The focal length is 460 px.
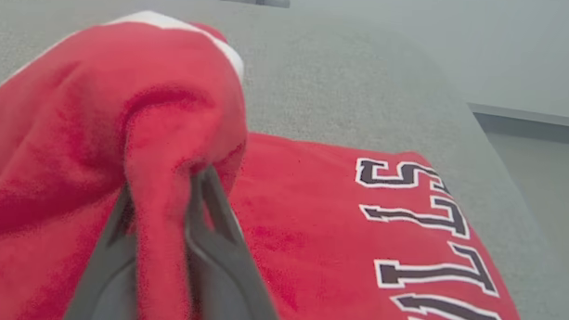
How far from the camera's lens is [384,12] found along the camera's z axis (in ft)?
2.486

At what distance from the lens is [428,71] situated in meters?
0.441

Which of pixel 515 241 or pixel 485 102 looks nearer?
pixel 515 241

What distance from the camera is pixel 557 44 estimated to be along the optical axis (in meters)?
0.827

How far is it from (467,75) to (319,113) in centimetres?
58.3

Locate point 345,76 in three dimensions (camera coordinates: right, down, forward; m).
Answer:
(0.048, -0.070, 0.403)

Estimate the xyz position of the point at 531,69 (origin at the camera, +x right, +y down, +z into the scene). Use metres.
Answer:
(0.392, -0.151, 0.860)

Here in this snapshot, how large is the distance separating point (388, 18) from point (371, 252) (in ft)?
1.970

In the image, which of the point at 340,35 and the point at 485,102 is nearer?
the point at 340,35

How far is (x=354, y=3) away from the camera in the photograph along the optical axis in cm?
74.3

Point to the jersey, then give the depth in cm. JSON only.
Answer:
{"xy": [405, 264], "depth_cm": 23.3}

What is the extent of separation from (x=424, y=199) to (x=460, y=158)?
10.4 centimetres

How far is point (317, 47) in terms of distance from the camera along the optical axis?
1.414ft

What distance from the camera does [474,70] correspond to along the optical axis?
853 mm

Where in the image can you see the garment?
(61,171)

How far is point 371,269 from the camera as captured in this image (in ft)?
0.754

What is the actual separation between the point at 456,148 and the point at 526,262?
96 millimetres

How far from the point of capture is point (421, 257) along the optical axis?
9.42 inches

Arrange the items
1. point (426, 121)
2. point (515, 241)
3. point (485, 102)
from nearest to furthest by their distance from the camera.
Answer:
point (515, 241)
point (426, 121)
point (485, 102)
